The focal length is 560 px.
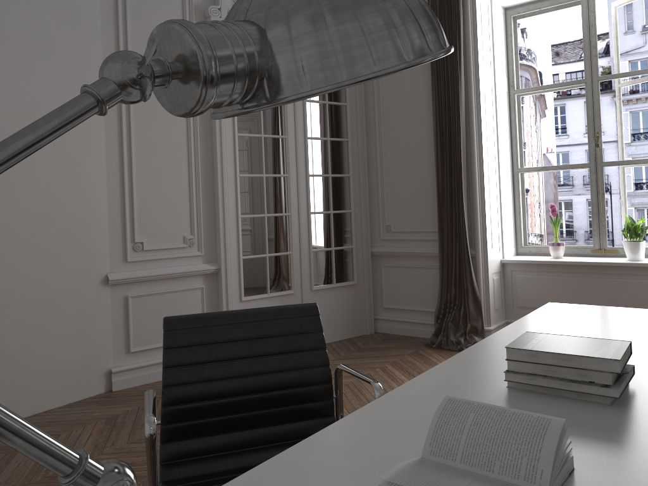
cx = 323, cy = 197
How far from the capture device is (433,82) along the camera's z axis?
4915 millimetres

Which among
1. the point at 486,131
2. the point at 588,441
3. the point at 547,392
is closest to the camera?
the point at 588,441

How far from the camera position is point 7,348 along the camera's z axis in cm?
339

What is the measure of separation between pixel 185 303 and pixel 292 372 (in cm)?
279

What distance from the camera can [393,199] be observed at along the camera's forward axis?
5.28 metres

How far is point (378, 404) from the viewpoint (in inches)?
52.2

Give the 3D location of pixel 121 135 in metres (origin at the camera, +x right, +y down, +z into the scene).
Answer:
(-1.46, -0.45, 4.03)

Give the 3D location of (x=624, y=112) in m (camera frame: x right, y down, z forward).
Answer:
(3.89, -1.10, 7.25)

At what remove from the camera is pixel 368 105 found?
5.43 metres

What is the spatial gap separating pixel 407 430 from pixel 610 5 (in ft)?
25.3

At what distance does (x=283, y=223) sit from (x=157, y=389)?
5.39ft

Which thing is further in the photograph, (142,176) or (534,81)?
(534,81)

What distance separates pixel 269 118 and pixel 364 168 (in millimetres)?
1104

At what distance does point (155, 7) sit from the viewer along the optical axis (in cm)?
422

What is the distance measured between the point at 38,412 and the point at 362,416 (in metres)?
3.06

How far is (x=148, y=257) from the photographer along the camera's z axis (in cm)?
411

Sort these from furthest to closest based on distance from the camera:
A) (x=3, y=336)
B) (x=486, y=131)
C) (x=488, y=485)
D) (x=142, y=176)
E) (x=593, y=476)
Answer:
(x=486, y=131) → (x=142, y=176) → (x=3, y=336) → (x=593, y=476) → (x=488, y=485)

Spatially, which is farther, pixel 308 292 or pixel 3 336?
pixel 308 292

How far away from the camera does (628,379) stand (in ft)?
4.40

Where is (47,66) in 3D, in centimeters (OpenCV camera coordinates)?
(-181, -86, 366)

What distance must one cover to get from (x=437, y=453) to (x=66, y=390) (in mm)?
3370

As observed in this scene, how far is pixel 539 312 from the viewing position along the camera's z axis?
2306mm

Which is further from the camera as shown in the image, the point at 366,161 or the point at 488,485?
the point at 366,161
